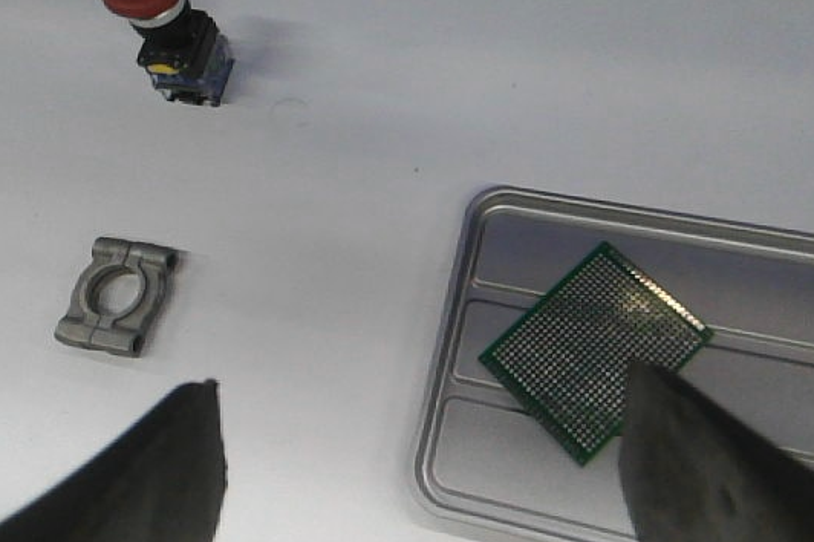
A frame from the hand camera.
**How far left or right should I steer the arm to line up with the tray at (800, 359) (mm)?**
right 156

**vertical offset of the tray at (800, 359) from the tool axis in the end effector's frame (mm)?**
down 90

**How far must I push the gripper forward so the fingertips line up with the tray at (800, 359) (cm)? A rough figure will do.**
17

